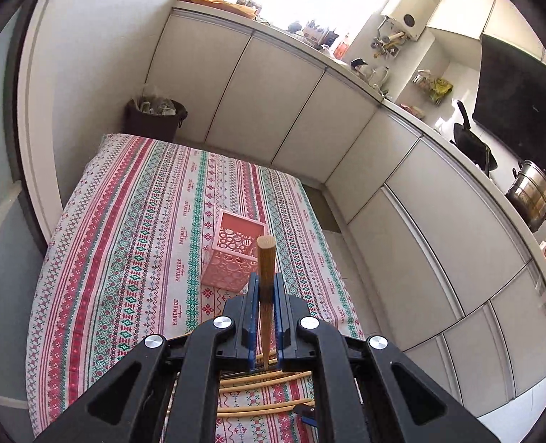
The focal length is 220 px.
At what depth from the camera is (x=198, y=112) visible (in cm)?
93.9

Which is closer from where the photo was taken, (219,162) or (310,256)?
(310,256)

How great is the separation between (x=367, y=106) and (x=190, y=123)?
0.948 metres

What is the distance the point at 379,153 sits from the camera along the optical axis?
1.019 metres

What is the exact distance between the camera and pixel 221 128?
1031 millimetres

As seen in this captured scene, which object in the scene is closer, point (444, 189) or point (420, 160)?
point (444, 189)

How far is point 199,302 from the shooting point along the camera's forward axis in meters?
0.300

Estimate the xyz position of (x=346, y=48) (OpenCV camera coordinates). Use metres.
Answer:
(0.546, -1.266, 1.178)

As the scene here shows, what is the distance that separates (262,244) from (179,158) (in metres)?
0.492

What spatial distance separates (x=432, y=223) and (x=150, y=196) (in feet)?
3.034

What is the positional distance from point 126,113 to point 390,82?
1703mm

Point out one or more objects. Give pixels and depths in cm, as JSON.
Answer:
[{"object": "dark bin", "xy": [155, 119], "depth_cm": 68.6}, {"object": "brown wooden chopstick", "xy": [266, 264], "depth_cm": 9.7}, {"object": "pink perforated holder", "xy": [234, 255], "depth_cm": 27.0}]

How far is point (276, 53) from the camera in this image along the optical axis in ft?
2.593

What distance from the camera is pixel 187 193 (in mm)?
440

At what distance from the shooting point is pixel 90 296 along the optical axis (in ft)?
0.688

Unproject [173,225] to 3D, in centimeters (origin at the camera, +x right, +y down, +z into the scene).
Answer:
(-17.7, 0.7, 36.8)

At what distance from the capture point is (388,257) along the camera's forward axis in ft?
2.889
